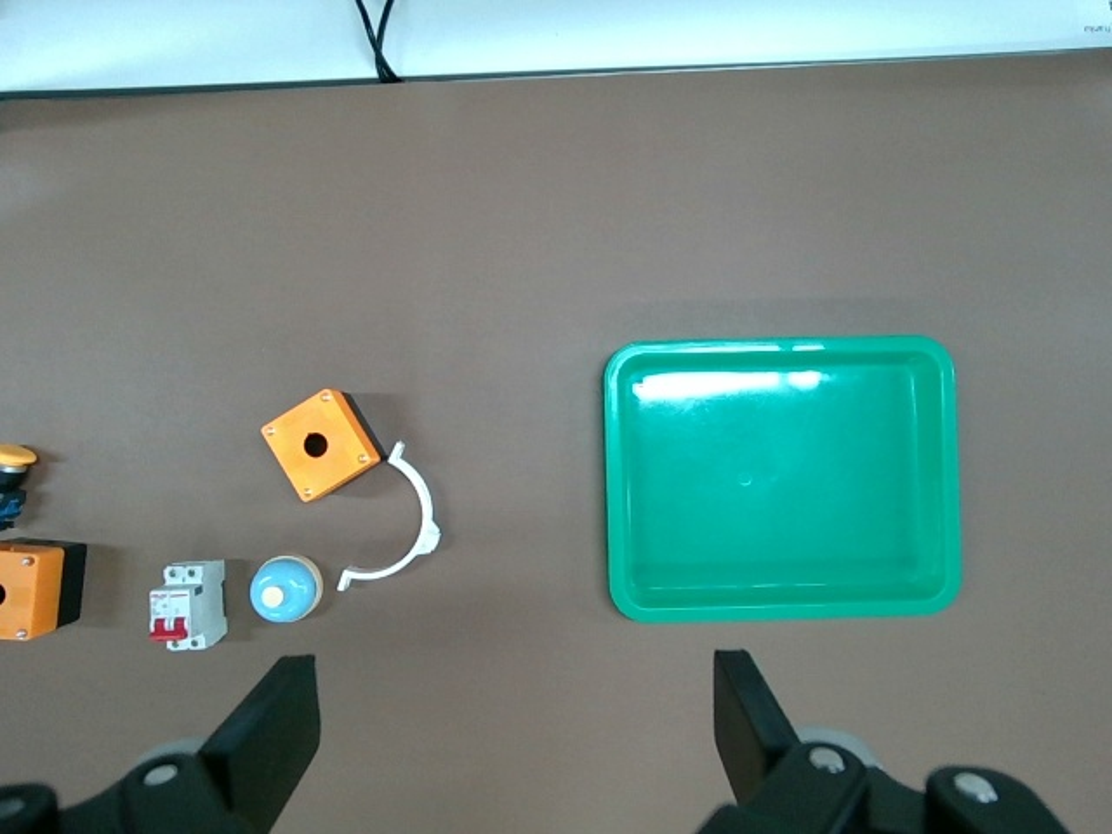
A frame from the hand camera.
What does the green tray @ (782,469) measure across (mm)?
331mm
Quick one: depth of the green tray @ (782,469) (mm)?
655mm
